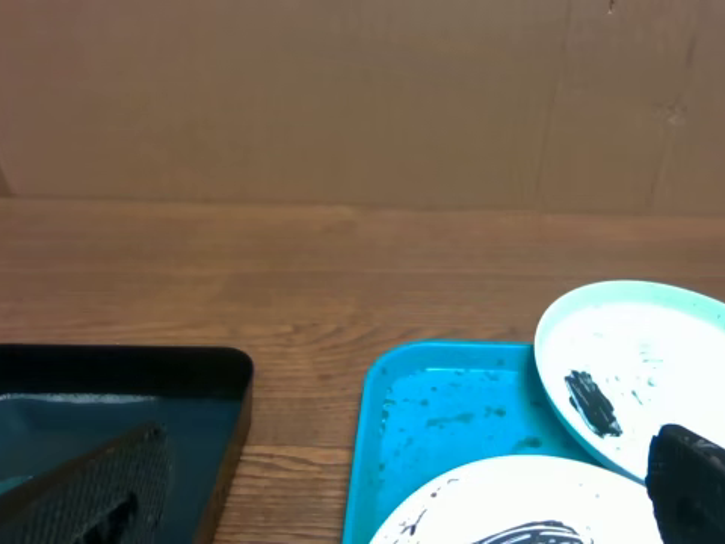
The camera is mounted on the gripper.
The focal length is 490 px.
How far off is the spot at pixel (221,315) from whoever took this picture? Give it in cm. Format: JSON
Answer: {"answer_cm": 42.5}
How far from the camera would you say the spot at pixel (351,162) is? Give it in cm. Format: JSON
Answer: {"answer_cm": 60.3}
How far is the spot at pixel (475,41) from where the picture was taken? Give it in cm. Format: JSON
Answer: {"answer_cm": 52.2}
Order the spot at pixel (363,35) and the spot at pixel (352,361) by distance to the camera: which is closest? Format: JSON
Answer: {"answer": "spot at pixel (352,361)"}
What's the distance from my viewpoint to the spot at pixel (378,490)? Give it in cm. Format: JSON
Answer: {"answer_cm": 26.9}
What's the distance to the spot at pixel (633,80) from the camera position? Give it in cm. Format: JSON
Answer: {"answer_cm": 52.3}
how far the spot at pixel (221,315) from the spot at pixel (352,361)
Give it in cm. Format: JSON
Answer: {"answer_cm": 12.9}
